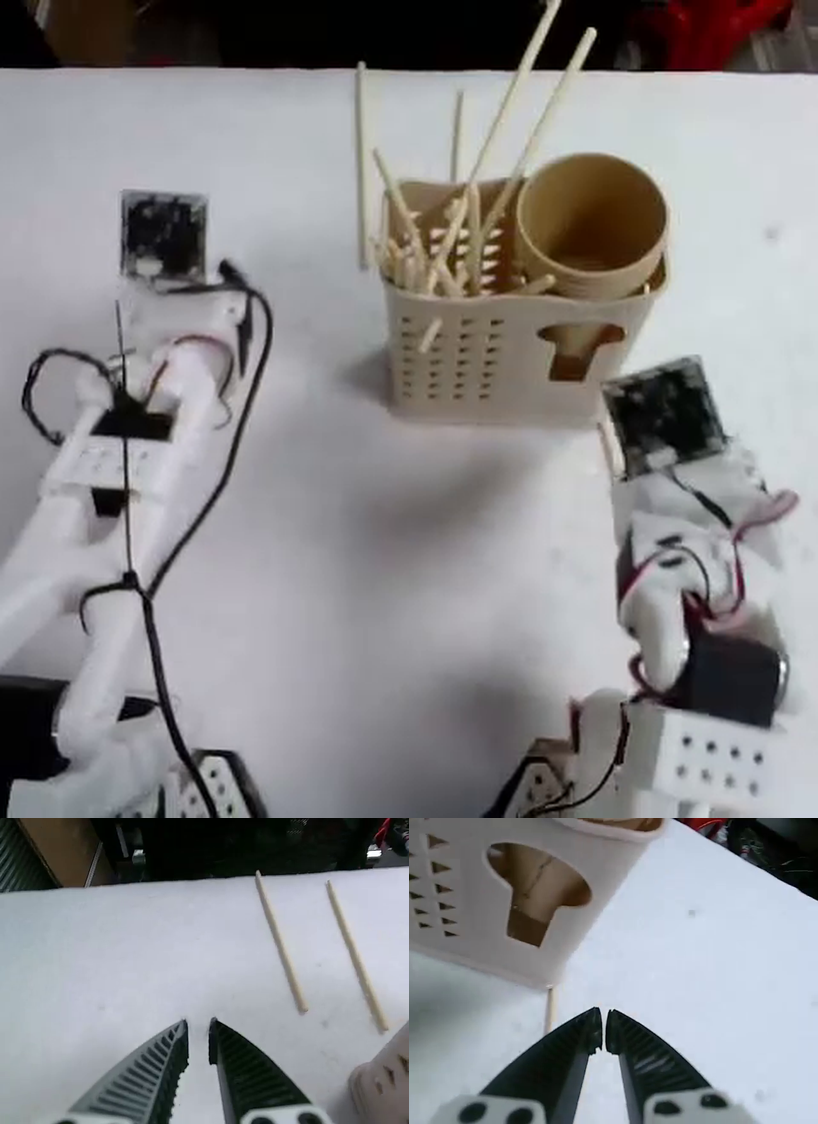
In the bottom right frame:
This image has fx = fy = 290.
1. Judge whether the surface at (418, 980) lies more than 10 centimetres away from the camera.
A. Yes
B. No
A
